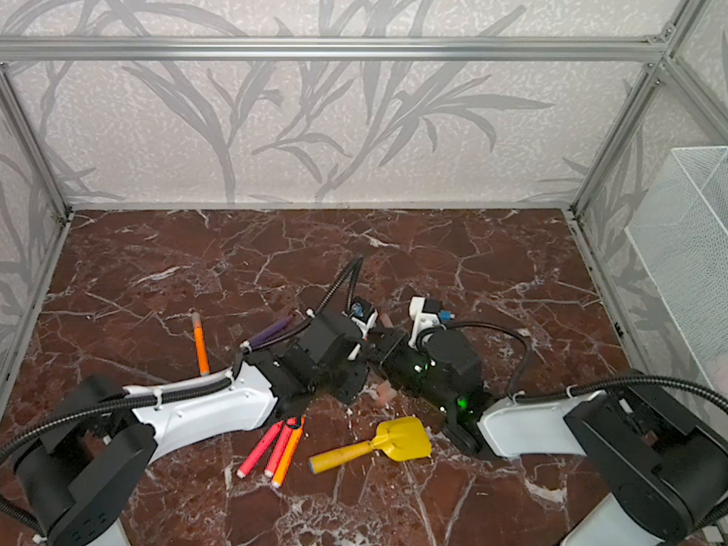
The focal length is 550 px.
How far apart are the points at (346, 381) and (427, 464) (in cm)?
22.9
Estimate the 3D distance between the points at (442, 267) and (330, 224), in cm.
25.8
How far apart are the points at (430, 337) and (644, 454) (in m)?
0.292
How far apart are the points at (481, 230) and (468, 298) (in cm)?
19.5
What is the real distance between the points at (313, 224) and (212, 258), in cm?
23.3
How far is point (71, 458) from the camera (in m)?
0.477
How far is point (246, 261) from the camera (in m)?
1.143
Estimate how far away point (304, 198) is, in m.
1.268
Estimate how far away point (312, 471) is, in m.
0.852
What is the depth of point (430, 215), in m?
1.227
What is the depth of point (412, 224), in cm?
121.8
